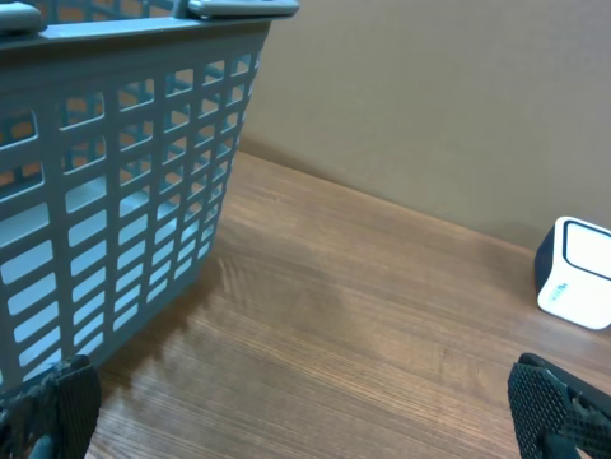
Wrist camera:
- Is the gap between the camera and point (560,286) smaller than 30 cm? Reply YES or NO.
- NO
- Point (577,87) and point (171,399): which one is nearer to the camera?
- Point (171,399)
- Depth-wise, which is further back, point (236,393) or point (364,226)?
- Point (364,226)
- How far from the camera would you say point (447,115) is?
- 59.2 cm
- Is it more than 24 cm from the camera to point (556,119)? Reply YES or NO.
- YES
